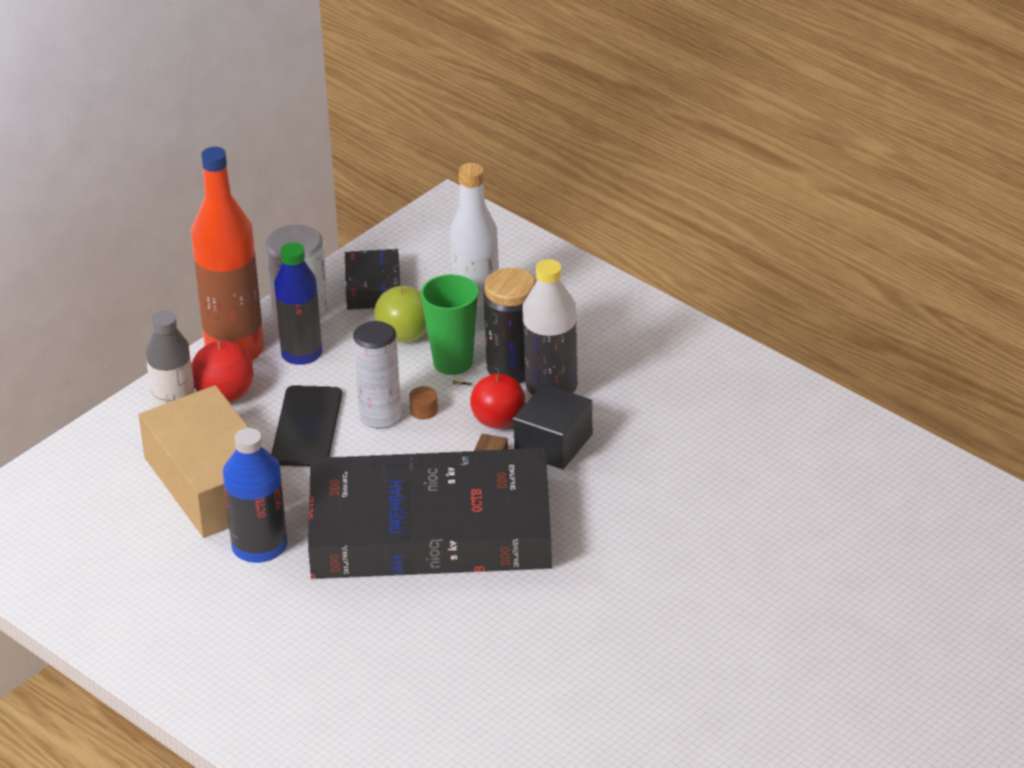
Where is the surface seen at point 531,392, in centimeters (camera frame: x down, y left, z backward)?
(1.1, -2.4, -395.2)

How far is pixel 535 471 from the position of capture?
12.434 feet

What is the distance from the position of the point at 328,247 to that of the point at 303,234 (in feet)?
1.789

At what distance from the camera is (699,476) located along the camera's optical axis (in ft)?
12.631

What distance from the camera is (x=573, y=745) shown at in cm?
351.0

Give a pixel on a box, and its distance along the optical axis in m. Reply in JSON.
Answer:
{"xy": [429, 513], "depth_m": 3.738}

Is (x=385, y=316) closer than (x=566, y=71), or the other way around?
(x=385, y=316)

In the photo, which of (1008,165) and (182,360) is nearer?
(182,360)

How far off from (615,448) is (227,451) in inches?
18.66

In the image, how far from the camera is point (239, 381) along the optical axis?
155.32 inches

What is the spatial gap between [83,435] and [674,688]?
847 millimetres

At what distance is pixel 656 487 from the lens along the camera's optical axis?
3.837 m

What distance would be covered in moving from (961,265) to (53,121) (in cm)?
173.1

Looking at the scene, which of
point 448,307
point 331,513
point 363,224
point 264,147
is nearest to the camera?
point 331,513

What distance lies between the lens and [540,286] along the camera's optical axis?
3861 mm

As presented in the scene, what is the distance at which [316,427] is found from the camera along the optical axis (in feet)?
12.890

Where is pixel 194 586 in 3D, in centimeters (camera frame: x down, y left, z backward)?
(23.6, 37.0, -372.6)

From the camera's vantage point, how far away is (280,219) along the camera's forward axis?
4.501m
